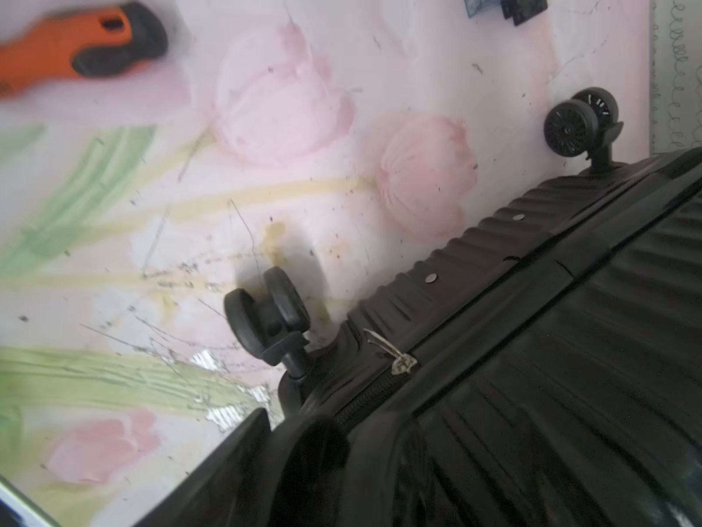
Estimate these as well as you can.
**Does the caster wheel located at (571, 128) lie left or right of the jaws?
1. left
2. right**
2

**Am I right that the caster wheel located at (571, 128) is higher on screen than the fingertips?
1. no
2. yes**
2

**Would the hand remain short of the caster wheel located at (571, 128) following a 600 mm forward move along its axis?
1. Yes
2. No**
2

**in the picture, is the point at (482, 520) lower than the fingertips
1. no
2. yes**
2

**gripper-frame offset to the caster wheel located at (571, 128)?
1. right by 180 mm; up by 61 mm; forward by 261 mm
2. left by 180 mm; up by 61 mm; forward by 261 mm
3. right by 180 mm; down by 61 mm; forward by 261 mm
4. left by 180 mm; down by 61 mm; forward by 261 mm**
1

